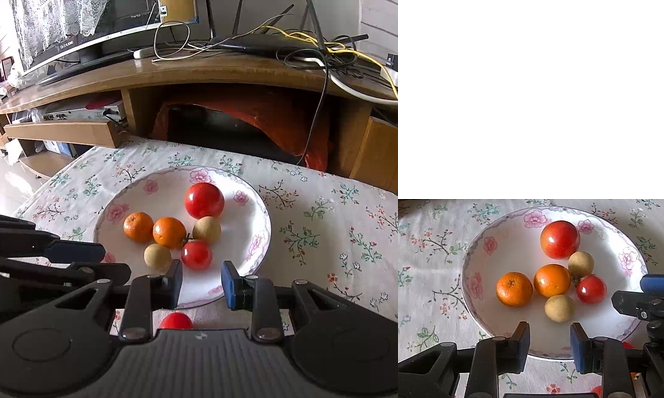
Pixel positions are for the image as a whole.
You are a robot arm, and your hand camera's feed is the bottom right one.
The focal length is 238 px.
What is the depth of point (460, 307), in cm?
22.8
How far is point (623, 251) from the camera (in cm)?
26.0
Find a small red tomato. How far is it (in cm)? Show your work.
Location: (591, 288)
Endpoints: (577, 296), (604, 282)
Size in pixels = sqrt((604 - 577)^2 + (296 - 282)^2) = 30 px
Physical size ≈ 3.0 cm
Distance = focal length * physical size / size in pixels = 238 * 3.0 / 30 = 23.8 cm
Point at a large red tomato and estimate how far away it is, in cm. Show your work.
Location: (560, 239)
Endpoints: (540, 242), (580, 237)
Size in pixels = sqrt((580 - 540)^2 + (242 - 237)^2) = 40 px
Physical size ≈ 4.3 cm
Distance = focal length * physical size / size in pixels = 238 * 4.3 / 40 = 25.6 cm
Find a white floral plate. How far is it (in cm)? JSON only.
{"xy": [507, 256], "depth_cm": 26.0}
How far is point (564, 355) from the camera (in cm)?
17.8
